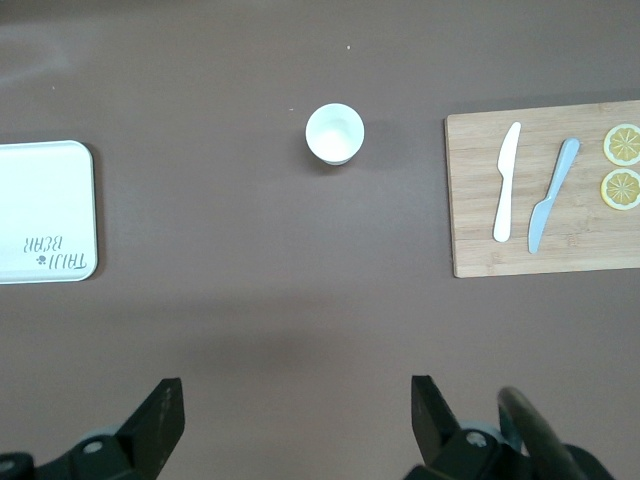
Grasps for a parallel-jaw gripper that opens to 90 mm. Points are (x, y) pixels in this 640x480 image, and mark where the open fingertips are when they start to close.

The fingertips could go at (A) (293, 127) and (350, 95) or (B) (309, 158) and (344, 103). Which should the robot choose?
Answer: B

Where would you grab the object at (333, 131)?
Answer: [[305, 145], [366, 138]]

